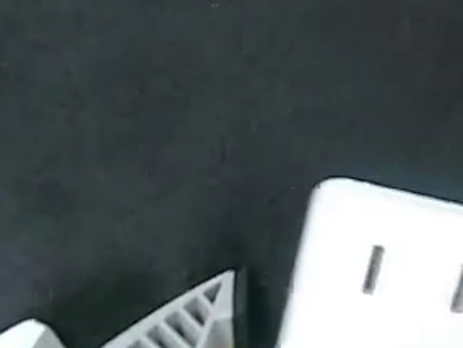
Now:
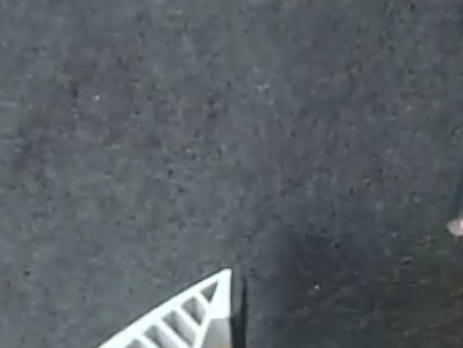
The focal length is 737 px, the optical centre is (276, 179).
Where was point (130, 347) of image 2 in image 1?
on the gripper
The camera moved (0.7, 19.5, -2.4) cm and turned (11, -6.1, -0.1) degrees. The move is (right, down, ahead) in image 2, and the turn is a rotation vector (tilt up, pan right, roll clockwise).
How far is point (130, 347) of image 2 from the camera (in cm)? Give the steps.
Same point in image 1: it moves with the camera, so can't triangulate
Depth ≈ 10.3 cm
